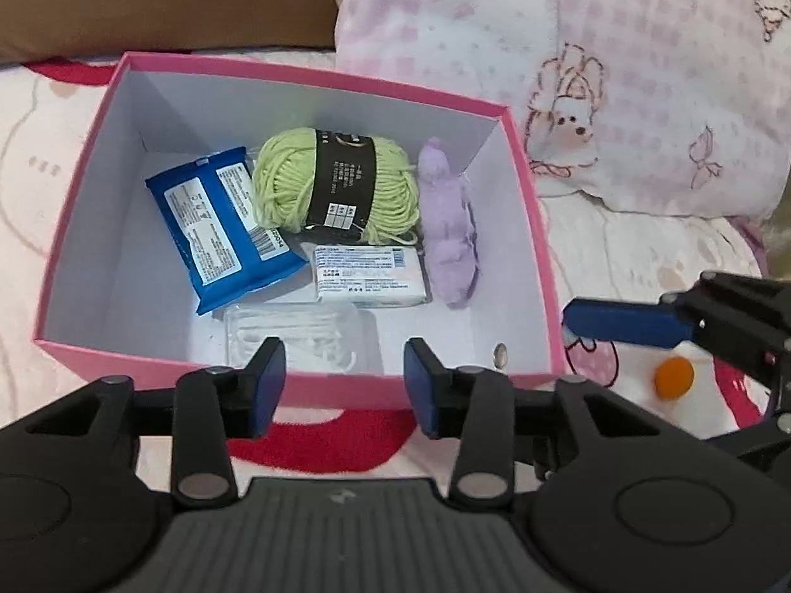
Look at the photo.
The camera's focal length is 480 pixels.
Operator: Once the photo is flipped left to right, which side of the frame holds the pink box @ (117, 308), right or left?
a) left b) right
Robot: b) right
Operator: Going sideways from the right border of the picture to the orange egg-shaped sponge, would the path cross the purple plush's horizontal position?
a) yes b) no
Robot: b) no
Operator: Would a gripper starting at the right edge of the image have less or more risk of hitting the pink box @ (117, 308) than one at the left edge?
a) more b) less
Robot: b) less
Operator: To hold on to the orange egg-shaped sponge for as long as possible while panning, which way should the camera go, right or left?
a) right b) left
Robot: a) right
